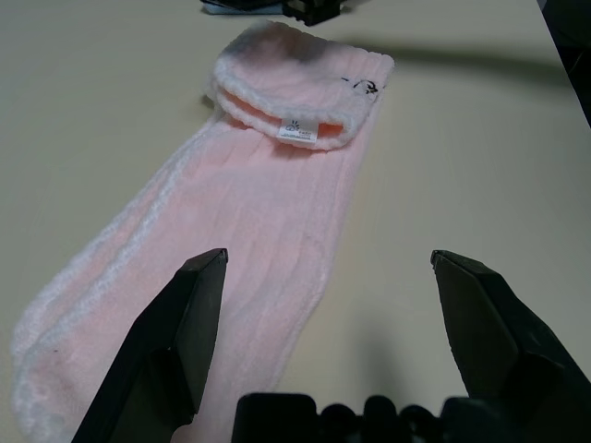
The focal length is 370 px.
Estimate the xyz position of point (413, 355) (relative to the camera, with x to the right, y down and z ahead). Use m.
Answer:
(0.054, 0.061, 0.168)

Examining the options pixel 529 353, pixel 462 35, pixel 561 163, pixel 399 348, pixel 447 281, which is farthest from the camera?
pixel 462 35

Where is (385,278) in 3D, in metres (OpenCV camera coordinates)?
(0.048, 0.029, 0.195)

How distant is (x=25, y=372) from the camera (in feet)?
0.510

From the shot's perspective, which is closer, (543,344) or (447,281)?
(543,344)

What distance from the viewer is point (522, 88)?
0.324m

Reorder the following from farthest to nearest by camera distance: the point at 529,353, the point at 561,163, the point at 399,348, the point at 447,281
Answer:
the point at 561,163 → the point at 399,348 → the point at 447,281 → the point at 529,353

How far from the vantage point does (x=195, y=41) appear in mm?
399

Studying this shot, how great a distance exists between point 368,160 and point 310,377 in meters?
0.156

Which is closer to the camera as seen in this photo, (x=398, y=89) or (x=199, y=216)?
(x=199, y=216)

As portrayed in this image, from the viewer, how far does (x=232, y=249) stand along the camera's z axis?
0.648ft

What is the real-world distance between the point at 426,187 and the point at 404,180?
15mm

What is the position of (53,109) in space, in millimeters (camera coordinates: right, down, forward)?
(-209, -99, 310)

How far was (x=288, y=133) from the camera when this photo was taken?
24.1cm

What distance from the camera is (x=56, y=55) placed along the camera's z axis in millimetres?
377

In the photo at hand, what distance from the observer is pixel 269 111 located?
9.64 inches

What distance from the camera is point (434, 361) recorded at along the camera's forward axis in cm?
16.6

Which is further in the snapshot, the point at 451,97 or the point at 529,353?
the point at 451,97

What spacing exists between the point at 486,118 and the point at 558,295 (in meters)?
0.163

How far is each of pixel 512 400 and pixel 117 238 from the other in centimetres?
20.4

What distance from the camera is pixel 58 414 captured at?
0.145 meters

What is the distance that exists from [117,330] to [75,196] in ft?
0.380
